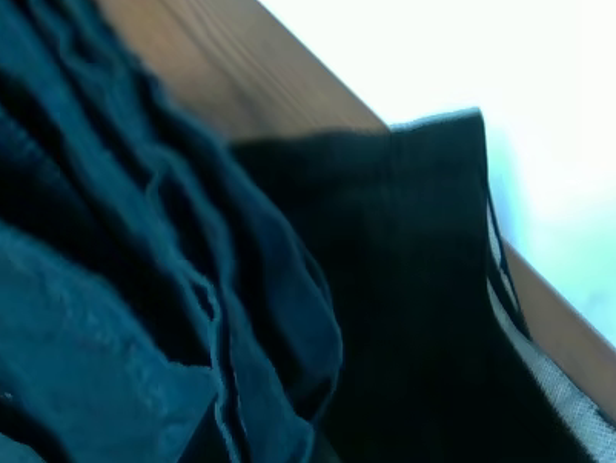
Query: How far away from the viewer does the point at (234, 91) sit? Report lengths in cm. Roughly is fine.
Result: Its depth is about 38 cm.
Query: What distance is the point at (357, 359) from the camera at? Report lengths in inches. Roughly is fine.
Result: The point at (357, 359) sits about 11 in away.
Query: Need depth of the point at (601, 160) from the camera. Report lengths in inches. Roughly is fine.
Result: About 11 in.
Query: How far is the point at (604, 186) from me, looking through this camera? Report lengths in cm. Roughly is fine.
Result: About 29 cm.
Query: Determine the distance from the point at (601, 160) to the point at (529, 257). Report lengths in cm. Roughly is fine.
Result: Around 9 cm.
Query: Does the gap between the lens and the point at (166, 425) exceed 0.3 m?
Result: no
